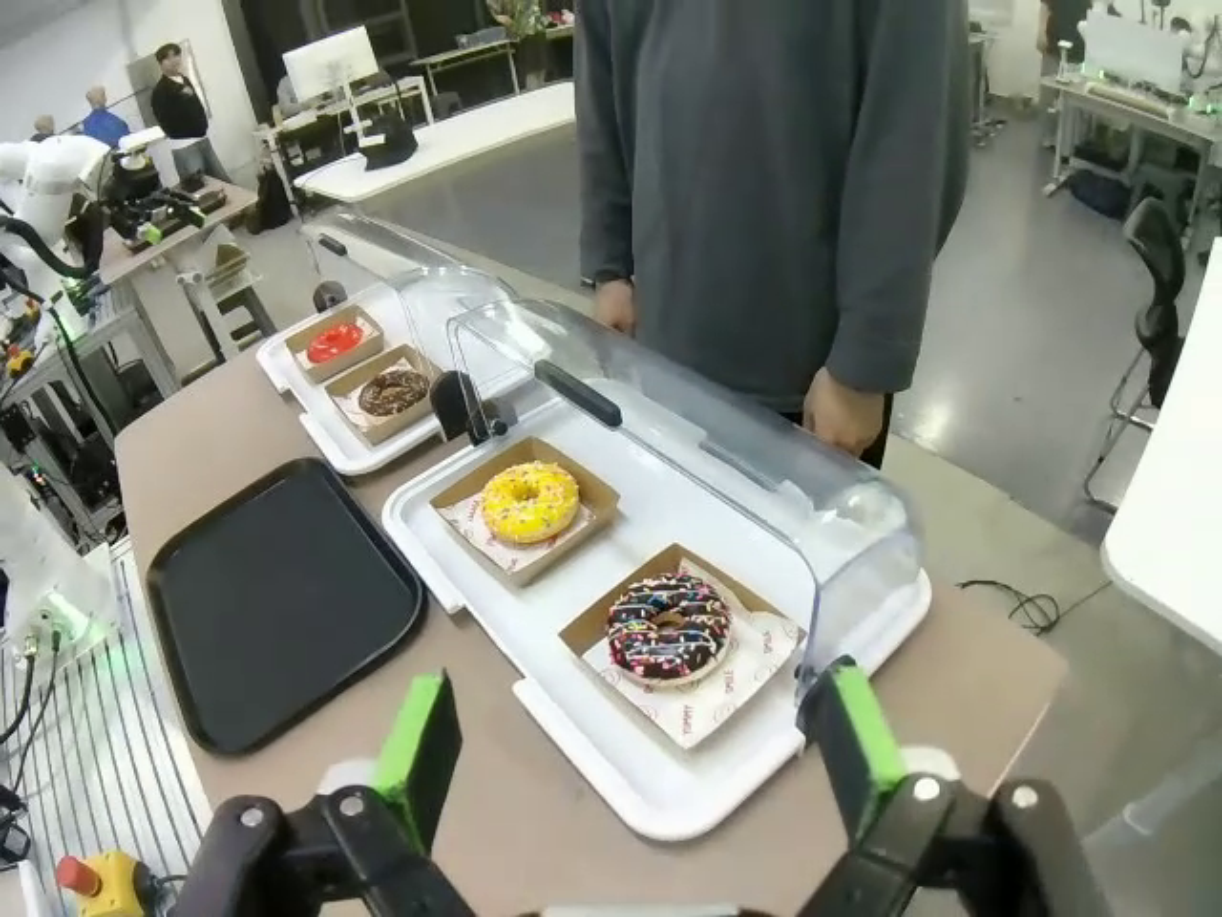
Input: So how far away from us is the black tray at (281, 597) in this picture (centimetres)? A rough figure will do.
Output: Depth: 63 centimetres.
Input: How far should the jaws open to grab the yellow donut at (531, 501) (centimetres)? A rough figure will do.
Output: Close to 9 centimetres.
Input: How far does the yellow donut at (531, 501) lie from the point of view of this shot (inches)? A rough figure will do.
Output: The camera is 24 inches from the yellow donut at (531, 501).
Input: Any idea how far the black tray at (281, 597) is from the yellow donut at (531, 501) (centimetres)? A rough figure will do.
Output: Roughly 28 centimetres in a straight line.
